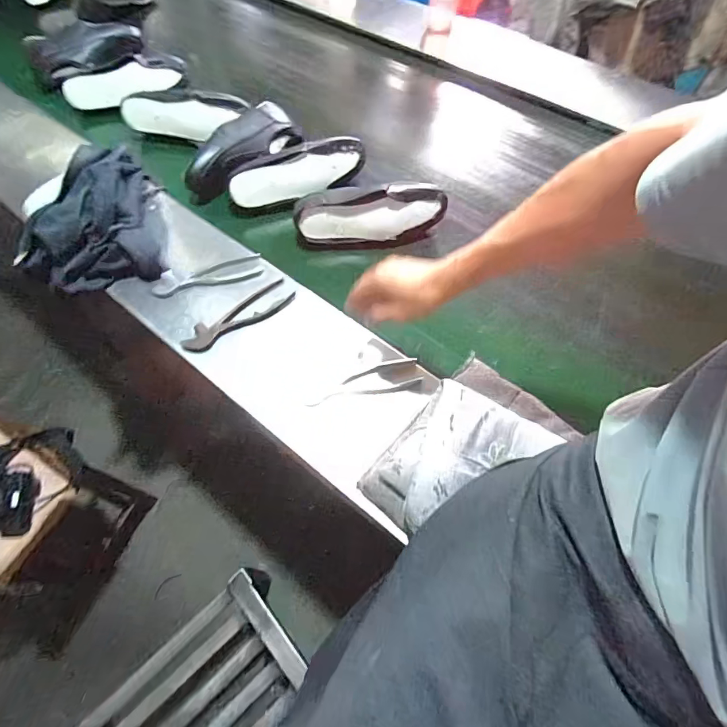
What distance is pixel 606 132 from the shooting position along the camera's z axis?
99.4 cm

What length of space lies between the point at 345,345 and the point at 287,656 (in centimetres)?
64.7

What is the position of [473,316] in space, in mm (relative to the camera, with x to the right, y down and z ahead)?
(190, -82, 760)

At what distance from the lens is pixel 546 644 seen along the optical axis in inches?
15.25

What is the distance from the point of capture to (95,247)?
72.4cm

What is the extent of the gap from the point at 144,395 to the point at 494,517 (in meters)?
1.370

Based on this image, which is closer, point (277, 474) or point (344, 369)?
point (344, 369)

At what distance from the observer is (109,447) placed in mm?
1336

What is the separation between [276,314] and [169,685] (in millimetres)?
798

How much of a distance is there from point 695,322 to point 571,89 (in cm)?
76.8

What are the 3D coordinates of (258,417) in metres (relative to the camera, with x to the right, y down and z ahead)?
(-0.154, 0.078, 0.643)

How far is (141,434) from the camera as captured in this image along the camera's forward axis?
1.420m

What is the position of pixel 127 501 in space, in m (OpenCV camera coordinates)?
(-0.668, 0.388, 1.236)

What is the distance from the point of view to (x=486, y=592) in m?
0.402

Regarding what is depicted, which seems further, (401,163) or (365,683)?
(401,163)

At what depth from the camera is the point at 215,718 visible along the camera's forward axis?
0.896m

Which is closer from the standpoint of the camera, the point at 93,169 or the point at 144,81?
the point at 93,169

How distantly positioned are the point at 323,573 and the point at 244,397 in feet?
2.548

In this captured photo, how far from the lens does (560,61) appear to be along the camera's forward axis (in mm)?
1131

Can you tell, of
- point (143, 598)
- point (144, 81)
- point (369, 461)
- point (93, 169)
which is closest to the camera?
point (369, 461)

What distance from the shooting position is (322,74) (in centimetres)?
112.7

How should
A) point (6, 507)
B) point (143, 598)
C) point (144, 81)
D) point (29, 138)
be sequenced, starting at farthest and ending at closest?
point (29, 138), point (143, 598), point (144, 81), point (6, 507)

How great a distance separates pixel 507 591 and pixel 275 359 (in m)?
0.447
